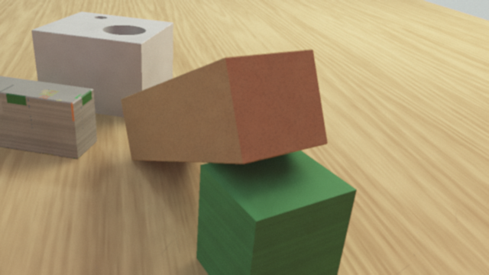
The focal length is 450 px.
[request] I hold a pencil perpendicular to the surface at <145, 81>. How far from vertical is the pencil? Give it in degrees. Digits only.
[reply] 90
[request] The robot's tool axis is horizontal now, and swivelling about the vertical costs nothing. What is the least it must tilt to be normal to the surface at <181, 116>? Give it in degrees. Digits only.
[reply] 0
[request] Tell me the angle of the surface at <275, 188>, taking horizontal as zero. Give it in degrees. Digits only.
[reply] 0
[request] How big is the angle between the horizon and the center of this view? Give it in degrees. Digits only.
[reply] 26
